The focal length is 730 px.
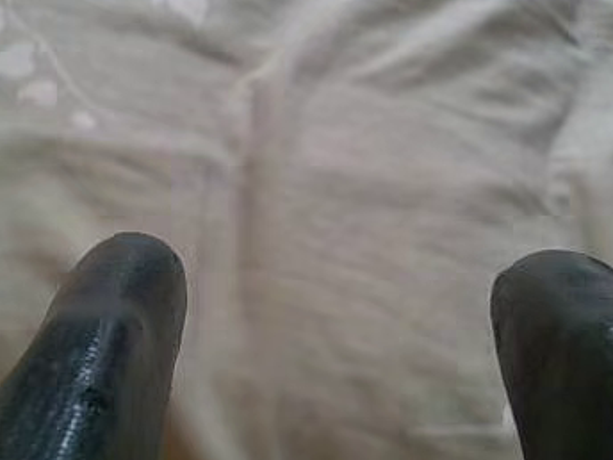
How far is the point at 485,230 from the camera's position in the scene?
29.2 centimetres

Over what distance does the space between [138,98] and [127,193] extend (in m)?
0.047

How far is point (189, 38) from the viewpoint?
0.321 metres

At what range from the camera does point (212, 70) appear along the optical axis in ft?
1.029

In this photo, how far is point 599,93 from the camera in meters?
0.344

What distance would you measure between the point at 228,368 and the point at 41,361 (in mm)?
187

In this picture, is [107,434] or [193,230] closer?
[107,434]

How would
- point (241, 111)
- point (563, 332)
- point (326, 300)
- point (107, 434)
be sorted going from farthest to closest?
point (241, 111) > point (326, 300) > point (563, 332) > point (107, 434)

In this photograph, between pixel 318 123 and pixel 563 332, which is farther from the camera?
pixel 318 123

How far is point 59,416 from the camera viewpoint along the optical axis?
5.9 cm

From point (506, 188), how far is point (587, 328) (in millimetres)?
235

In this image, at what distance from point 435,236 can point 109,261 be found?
0.209 meters

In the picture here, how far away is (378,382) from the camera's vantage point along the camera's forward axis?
10.01 inches

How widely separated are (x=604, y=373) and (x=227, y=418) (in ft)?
0.617

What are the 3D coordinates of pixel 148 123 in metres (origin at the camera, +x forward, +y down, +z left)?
(0.294, -0.043, 0.066)

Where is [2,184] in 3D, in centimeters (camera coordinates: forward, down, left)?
(26.9, -1.7, 11.6)

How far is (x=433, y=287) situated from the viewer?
27.5 centimetres

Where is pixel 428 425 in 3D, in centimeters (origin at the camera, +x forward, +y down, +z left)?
(25.1, 6.8, -4.2)

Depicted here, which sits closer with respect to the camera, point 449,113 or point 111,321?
point 111,321

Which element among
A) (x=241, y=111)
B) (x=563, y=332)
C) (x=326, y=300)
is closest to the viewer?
(x=563, y=332)

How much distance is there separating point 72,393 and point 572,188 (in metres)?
0.285

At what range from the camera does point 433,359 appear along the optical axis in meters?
0.261

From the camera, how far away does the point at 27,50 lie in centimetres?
30.3
